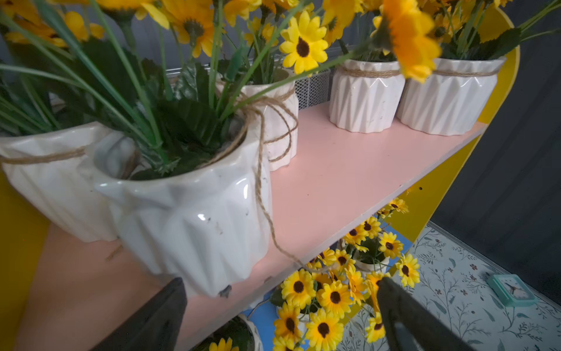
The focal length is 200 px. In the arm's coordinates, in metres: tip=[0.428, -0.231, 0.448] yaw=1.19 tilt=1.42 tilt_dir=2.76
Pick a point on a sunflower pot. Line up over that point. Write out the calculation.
Sunflower pot: at (367, 88)
Where the gripper would land: (281, 313)
Error right in the picture ~ 0.104 m
Error up in the picture ~ 0.198 m
Picture right, in the arm's axes = (cos(yaw), sin(yaw)) = (cos(1.19), sin(1.19)) = (0.372, 0.928)
Picture up, in the arm's axes = (-sin(yaw), cos(yaw)) = (-0.928, 0.372)
Move = error right * picture right + error up * picture up = 0.104 * (0.372, 0.928) + 0.198 * (-0.928, 0.372) = (-0.145, 0.170) m
Goal = tip + move = (0.428, -0.231) + (-0.145, 0.170) = (0.283, -0.061) m
Length of the move = sqrt((-0.145)**2 + 0.170**2) = 0.223 m
Already lined up (within 0.02 m)? 0.223 >= 0.02, so no
